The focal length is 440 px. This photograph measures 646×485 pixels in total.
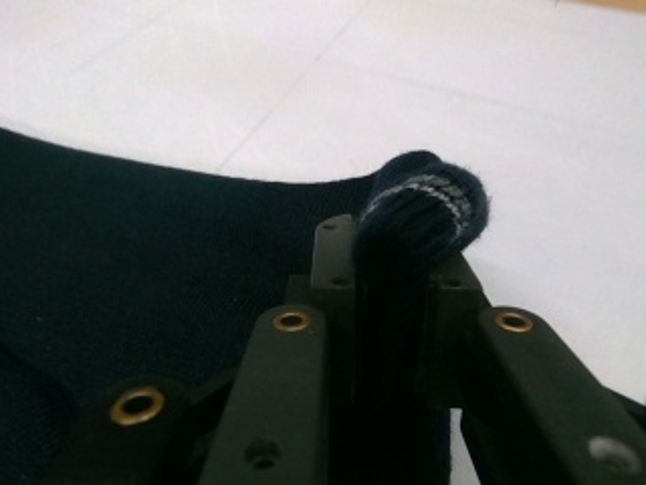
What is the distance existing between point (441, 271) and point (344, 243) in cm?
2.2

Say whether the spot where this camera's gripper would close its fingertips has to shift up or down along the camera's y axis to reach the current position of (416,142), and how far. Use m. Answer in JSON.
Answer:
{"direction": "up", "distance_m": 0.056}

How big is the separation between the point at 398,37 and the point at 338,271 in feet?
0.812

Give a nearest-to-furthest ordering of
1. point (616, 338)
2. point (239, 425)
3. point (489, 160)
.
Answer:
1. point (239, 425)
2. point (616, 338)
3. point (489, 160)

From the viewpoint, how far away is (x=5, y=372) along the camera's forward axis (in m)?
0.126

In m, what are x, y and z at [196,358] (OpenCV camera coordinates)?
(-0.038, 0.035, 0.133)

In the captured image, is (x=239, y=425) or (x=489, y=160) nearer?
(x=239, y=425)

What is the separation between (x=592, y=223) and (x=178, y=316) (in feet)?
0.563

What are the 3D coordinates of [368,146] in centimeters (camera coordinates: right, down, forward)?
(2.3, -4.7, 21.5)

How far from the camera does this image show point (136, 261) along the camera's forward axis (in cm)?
16.7

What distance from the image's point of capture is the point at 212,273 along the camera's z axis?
16.1 centimetres

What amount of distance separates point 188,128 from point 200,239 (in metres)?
0.081

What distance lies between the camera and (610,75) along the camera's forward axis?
256 mm

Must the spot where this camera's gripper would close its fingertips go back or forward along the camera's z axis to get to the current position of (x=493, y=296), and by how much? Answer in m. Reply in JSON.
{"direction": "forward", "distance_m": 0.050}

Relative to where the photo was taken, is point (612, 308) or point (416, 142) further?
point (416, 142)

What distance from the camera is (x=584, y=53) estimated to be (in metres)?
0.272

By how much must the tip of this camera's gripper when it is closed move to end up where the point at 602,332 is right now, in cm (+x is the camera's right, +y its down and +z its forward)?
(8.6, 2.6, 4.0)

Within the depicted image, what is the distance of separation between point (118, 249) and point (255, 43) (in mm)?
170

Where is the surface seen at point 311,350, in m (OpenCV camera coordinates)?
(-0.002, 0.016, 0.065)

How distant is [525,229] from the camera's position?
0.182 m

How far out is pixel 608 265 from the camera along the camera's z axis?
170 millimetres

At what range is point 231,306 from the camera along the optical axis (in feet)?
0.489

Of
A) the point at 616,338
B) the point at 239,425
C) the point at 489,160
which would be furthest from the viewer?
the point at 489,160

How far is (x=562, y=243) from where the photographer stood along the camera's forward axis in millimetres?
177

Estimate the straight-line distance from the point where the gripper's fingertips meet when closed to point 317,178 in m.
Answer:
0.096

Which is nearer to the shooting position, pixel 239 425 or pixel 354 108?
pixel 239 425

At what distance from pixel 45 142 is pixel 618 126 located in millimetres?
291
